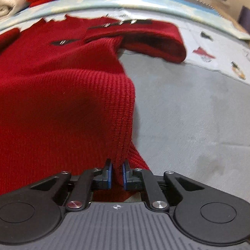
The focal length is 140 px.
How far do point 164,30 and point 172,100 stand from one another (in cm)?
19.0

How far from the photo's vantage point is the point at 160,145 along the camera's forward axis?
0.196m

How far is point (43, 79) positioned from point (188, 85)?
25.6 cm

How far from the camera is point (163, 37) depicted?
0.262 metres

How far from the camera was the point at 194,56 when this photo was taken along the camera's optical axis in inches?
12.46

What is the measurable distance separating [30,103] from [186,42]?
1.379 feet

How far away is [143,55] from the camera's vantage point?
294 millimetres

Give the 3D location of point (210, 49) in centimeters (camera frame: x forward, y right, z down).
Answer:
(35.7, 27.6, -24.5)

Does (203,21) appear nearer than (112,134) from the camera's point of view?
No

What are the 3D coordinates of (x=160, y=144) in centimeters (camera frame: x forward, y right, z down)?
(19.7, 4.9, 2.7)

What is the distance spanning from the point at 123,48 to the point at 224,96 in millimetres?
249

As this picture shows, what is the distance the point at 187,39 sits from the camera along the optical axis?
1.196 feet

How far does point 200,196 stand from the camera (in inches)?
2.35

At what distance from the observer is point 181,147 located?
19.7cm

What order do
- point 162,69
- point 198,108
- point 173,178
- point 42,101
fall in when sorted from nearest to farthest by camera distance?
point 173,178, point 42,101, point 198,108, point 162,69

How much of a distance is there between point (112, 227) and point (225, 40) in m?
0.722

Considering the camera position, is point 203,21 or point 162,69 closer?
point 162,69

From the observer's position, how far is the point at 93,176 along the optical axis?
88 millimetres

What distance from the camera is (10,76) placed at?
0.242 meters

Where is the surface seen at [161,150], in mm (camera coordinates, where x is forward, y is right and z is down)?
(193, 51, 34)

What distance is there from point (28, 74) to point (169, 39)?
311 millimetres

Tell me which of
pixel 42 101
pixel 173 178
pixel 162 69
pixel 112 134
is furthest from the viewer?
pixel 162 69

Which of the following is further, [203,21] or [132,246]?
[203,21]
